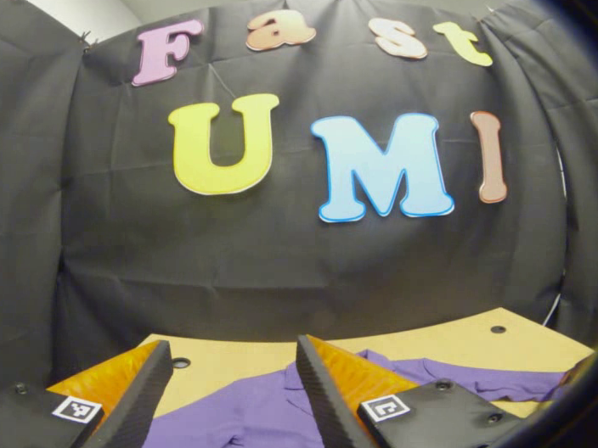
Between the spot at <290, 385> and the spot at <445, 145>, the object deeper in the scene is the spot at <445, 145>.
The spot at <64, 298> is farther from the camera than the spot at <437, 346> by 11.6 cm.
The actual distance between the spot at <64, 298> and the spot at <290, 385> is close to 92.7 cm.
